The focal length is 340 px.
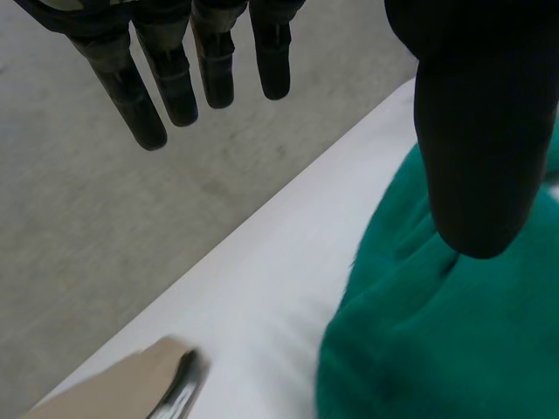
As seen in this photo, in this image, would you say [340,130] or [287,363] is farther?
[340,130]

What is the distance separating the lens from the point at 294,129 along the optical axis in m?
0.83

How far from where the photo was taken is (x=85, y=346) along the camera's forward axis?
66.9cm

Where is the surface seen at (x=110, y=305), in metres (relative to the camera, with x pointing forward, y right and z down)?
(0.683, -0.341, 0.188)

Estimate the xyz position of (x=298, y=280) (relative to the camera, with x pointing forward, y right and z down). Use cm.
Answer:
(43.4, 2.3, 8.6)

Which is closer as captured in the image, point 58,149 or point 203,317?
point 203,317

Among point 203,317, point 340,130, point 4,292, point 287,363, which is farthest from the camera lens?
point 340,130

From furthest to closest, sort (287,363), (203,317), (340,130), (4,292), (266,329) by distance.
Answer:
(340,130) > (4,292) > (203,317) > (266,329) > (287,363)

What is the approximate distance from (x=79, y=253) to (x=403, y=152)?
0.62 m

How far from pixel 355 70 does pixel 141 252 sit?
68.4cm

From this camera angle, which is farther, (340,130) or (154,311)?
(340,130)

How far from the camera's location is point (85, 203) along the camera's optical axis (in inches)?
25.62

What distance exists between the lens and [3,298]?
23.95 inches

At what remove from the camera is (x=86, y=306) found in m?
0.67

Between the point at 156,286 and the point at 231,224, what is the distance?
205 mm

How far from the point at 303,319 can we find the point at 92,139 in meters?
0.54

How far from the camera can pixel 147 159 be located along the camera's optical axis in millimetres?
692

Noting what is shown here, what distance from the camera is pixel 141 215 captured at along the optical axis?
695 mm

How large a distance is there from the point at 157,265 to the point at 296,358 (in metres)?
0.48

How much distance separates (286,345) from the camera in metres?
0.35

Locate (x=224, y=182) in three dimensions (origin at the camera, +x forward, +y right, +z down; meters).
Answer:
(0.764, -0.123, -0.068)

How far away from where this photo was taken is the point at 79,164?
0.64m

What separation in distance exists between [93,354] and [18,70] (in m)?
0.54
